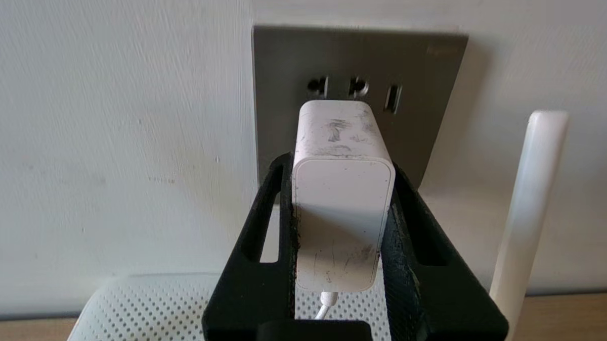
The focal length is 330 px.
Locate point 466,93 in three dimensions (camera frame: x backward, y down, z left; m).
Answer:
(-0.163, -0.038, -0.080)

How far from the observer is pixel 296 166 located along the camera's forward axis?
0.317 feet

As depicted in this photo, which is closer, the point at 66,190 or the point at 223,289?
the point at 223,289

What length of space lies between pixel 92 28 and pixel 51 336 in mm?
209

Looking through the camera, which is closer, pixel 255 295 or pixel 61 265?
pixel 255 295

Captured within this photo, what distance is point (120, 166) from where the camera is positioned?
169mm

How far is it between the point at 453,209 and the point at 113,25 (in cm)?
20.5

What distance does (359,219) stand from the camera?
0.104 meters

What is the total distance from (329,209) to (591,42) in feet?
0.522

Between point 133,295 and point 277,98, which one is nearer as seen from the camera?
point 277,98

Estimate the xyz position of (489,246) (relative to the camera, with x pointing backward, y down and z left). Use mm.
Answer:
(-233, 55, -134)

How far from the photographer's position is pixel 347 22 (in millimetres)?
138

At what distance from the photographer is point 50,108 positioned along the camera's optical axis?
0.488 ft

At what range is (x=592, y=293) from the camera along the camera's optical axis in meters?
0.255

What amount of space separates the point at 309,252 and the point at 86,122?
12.3 cm

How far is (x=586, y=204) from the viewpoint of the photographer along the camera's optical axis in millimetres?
222

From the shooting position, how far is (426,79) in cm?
14.8

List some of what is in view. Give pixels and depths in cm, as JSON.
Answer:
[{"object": "dark grey wall socket", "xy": [359, 59], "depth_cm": 14.0}, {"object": "white adapter", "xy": [342, 195], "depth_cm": 10.0}, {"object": "white router", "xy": [134, 310], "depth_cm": 20.1}]
